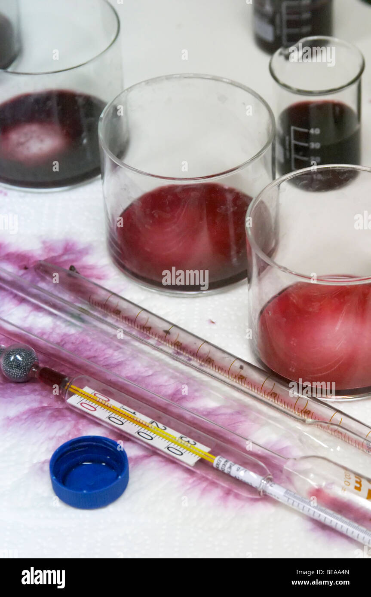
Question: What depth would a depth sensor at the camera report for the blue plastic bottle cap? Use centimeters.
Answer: 50.3

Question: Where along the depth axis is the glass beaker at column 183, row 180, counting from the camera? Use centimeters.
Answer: 54.1

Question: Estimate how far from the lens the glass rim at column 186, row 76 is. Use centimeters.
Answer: 60.4

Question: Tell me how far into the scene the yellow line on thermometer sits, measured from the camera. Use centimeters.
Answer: 51.4

